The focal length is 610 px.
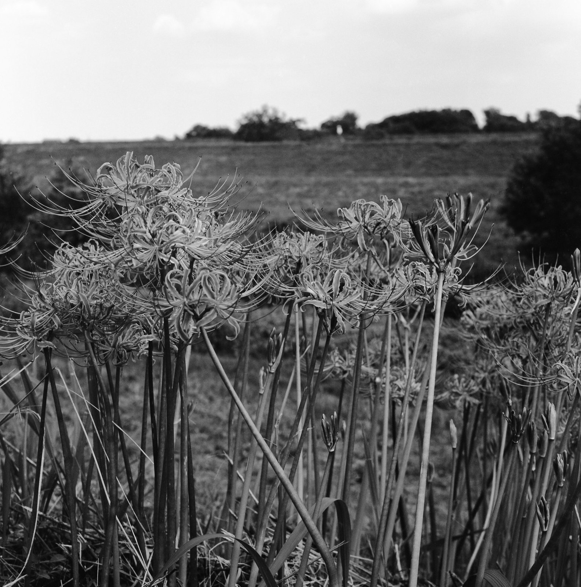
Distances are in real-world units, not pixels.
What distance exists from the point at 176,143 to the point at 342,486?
68.0ft

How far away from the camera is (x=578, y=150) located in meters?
14.8

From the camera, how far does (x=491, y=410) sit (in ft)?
11.8

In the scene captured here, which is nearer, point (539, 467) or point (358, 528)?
point (539, 467)

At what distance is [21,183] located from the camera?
19250 mm

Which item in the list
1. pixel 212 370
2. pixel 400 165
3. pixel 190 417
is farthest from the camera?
pixel 400 165

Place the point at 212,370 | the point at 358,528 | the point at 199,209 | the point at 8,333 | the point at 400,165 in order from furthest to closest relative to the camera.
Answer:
the point at 400,165
the point at 212,370
the point at 358,528
the point at 8,333
the point at 199,209

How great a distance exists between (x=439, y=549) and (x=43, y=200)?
17.8 metres

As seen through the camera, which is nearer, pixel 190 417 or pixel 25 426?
pixel 25 426

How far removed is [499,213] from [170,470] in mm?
16417

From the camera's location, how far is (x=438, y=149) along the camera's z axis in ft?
103

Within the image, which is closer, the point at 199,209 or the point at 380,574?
the point at 199,209

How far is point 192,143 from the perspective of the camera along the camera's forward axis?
2825cm

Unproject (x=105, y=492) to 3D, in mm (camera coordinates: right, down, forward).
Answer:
(-599, 646, 1986)

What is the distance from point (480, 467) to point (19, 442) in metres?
2.70

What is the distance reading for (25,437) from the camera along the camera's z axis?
2688 millimetres

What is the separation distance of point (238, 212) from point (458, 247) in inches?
35.6

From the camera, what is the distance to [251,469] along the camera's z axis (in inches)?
75.4

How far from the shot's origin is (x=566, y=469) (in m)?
2.01

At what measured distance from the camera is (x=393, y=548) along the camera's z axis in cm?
296

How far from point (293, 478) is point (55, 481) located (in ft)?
4.12

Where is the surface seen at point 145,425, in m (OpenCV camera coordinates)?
(-0.48, 0.44, 2.05)

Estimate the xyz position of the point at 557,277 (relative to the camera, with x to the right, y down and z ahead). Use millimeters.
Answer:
(1040, -62, 2387)
